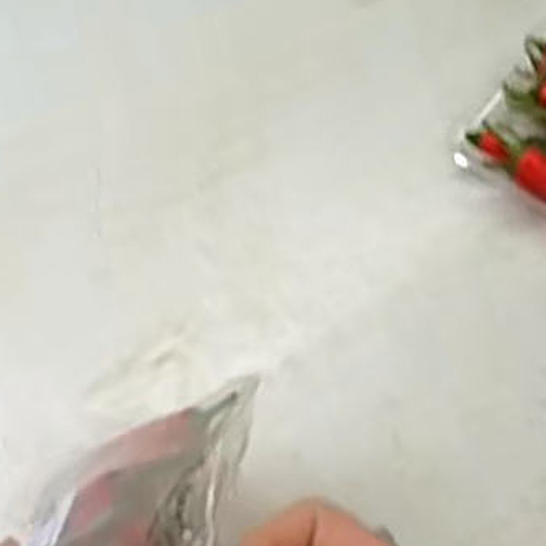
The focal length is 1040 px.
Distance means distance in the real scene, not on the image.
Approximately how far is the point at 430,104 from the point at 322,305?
0.137m

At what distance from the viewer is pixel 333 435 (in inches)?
18.54

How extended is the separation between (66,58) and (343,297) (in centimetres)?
20.5

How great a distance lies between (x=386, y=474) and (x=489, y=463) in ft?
0.146

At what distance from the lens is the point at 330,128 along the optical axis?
0.553m

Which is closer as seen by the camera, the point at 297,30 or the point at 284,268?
the point at 284,268

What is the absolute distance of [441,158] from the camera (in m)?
0.533

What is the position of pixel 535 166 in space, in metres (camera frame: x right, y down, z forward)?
(0.128, -0.053, 0.516)

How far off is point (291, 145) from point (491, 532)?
0.210 m

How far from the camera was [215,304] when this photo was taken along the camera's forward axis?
1.635 ft

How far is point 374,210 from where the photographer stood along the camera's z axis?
520 mm

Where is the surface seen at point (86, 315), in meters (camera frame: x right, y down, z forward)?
(-0.088, 0.020, 0.491)

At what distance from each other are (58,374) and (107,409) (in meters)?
0.028

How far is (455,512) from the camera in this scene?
45.5 cm

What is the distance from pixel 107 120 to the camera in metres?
0.542

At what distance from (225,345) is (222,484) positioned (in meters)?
0.136

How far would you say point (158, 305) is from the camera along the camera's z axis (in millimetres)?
497

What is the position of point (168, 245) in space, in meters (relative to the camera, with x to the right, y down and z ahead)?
(-0.052, -0.014, 0.511)

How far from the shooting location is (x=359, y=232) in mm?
513
